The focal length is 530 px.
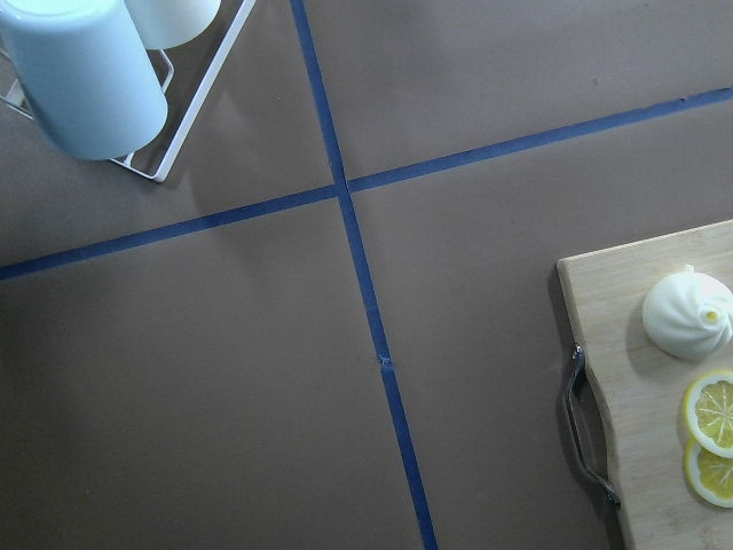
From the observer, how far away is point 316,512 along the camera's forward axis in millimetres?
390

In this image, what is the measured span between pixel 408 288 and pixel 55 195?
0.920 ft

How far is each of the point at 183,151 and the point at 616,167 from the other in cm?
32.9

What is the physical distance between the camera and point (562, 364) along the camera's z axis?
15.44 inches

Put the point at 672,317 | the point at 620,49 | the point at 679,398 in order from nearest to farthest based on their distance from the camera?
the point at 672,317 < the point at 679,398 < the point at 620,49

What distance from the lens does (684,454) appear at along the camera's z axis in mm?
368

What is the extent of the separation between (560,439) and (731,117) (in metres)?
0.275

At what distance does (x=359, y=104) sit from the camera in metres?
0.408

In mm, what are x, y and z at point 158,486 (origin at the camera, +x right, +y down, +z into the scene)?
(-154, 155, 393)

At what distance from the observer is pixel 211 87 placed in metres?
0.411

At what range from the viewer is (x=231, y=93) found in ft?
1.347

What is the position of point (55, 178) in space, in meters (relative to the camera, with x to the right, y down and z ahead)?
(-0.240, -0.077, 0.410)

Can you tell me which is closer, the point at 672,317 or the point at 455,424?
the point at 672,317

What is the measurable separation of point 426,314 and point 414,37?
0.213 metres

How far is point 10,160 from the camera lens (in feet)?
1.350

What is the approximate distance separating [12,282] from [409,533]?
1.162 feet

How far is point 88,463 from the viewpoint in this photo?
395 millimetres

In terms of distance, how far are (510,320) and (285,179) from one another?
0.655 ft

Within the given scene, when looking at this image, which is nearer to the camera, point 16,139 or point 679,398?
point 679,398

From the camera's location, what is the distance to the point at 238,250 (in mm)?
403

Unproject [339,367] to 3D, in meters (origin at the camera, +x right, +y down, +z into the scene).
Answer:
(-0.020, 0.067, 0.396)

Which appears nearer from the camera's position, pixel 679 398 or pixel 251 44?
pixel 679 398

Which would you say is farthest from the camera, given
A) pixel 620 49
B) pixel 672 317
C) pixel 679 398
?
pixel 620 49
